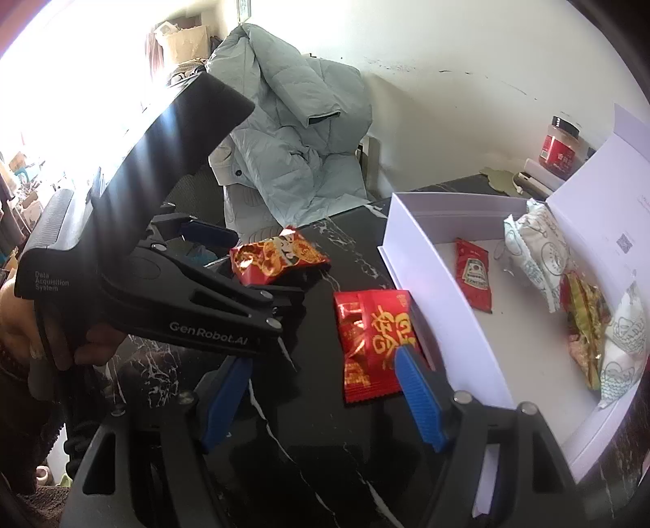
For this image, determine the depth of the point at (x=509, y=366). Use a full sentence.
The picture puts the point at (x=509, y=366) at a depth of 13.5 cm.
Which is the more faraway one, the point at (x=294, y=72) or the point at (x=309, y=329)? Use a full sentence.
Between the point at (x=309, y=329) and the point at (x=294, y=72), the one that lies farther from the camera is the point at (x=294, y=72).
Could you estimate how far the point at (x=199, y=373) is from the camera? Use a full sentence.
The point at (x=199, y=373) appears at a camera distance of 14.4 cm.
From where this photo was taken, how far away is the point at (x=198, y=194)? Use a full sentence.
The point at (x=198, y=194) has a depth from the camera of 77.2 cm.
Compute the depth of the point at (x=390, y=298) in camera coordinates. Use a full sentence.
The camera is separated from the point at (x=390, y=298) by 15.8 cm.
